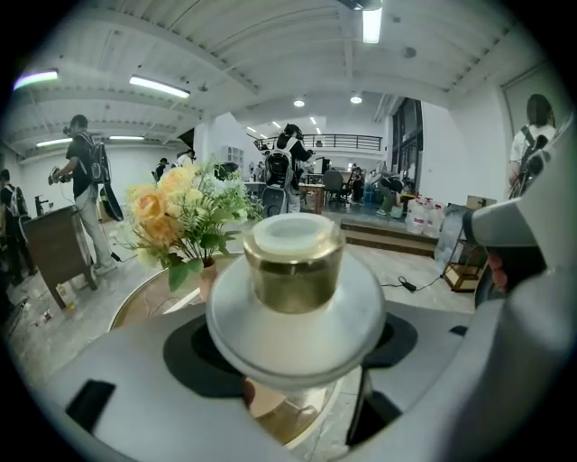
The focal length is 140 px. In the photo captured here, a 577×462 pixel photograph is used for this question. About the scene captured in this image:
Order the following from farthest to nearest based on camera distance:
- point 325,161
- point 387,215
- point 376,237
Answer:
point 325,161 → point 387,215 → point 376,237

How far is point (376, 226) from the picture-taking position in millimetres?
2037

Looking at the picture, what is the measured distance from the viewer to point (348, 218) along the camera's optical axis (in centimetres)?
237.7

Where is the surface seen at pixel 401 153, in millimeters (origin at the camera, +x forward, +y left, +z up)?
(4213, -4472, 3125)

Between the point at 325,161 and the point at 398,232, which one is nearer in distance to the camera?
the point at 398,232

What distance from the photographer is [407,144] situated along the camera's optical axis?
11.995 feet

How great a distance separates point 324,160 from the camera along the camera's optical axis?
3.165m

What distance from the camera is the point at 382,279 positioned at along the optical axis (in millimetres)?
1105

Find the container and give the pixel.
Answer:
(292, 282)

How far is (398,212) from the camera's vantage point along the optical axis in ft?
7.761

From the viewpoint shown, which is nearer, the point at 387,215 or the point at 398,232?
the point at 398,232

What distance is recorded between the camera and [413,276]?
1.086 metres

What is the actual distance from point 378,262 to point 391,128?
7.425 metres

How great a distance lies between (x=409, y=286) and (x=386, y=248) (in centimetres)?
79.4

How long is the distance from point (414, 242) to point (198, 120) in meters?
5.643

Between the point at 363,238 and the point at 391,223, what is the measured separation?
2.836 ft

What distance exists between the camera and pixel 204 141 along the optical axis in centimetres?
284.4

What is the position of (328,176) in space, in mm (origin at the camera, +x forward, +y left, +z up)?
(2657, -766, 1121)

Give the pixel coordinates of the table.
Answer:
[142,302]
